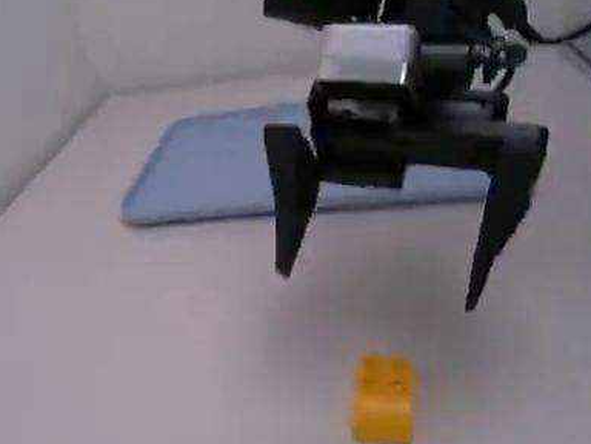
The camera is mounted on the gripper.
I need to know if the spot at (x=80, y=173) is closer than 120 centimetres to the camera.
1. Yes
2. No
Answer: 1. Yes
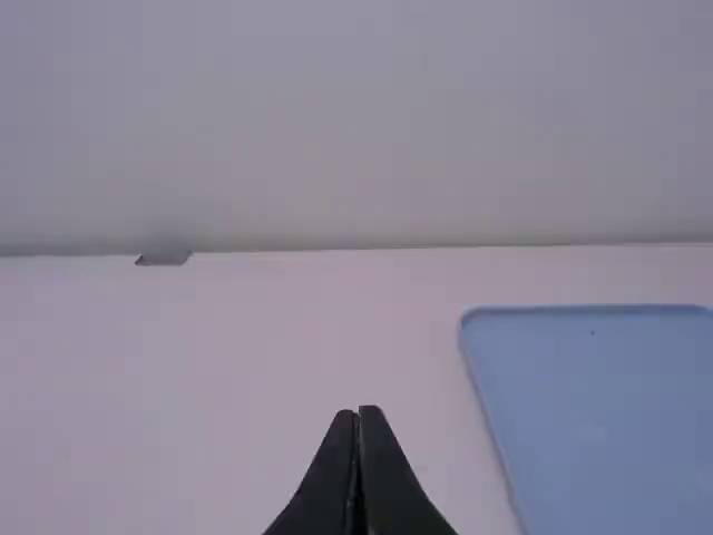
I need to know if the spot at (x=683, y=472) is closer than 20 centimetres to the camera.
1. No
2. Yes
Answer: 1. No
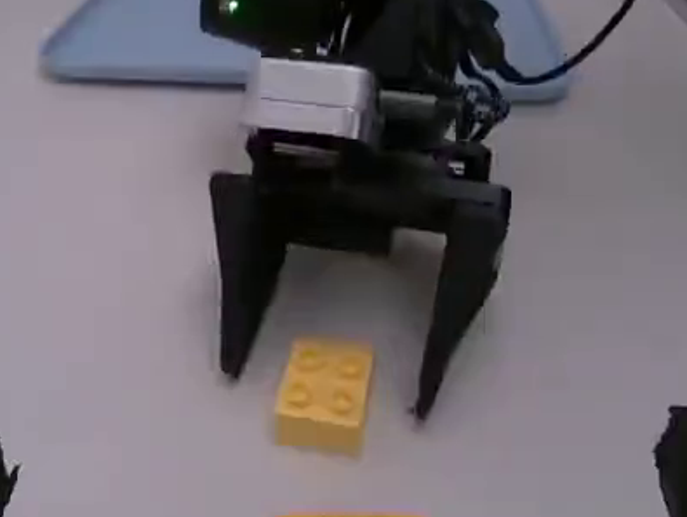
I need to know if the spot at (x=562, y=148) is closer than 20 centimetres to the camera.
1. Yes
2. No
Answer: 2. No
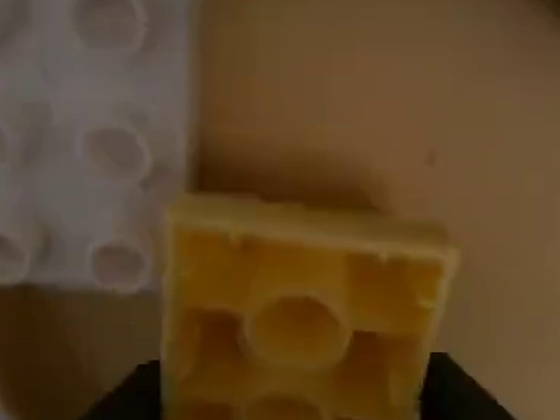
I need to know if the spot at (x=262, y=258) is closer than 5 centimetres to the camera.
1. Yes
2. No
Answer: 2. No
